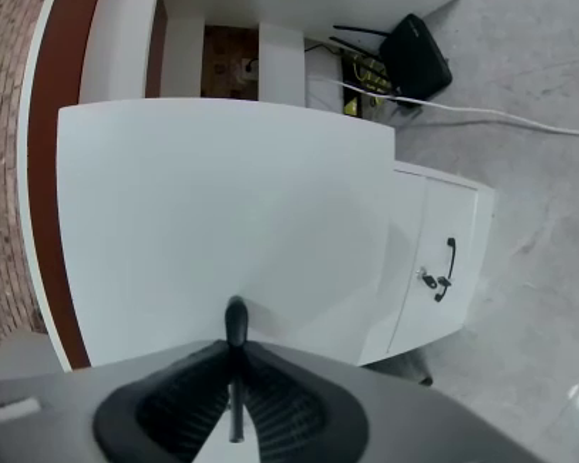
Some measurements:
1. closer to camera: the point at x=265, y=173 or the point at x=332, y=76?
Looks like the point at x=265, y=173.
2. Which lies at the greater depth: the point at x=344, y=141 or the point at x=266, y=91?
The farther one is the point at x=266, y=91.
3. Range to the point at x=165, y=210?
I'd say 92 millimetres.
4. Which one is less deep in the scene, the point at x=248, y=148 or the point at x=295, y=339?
That would be the point at x=248, y=148.
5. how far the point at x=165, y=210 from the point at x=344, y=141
I get 92 millimetres.
